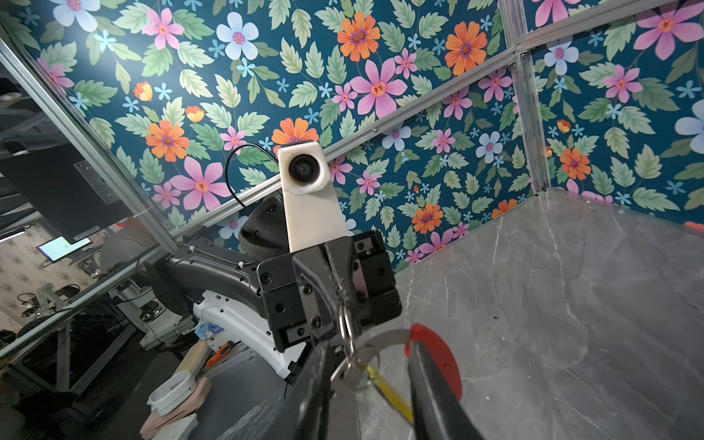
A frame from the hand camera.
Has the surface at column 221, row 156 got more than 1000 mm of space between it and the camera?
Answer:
no
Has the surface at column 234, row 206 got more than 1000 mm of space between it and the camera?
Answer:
no
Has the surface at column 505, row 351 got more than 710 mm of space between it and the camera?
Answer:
no
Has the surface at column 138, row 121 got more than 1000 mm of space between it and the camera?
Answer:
no
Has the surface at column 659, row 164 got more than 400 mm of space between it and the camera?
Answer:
yes
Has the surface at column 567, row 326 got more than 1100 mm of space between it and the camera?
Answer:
no
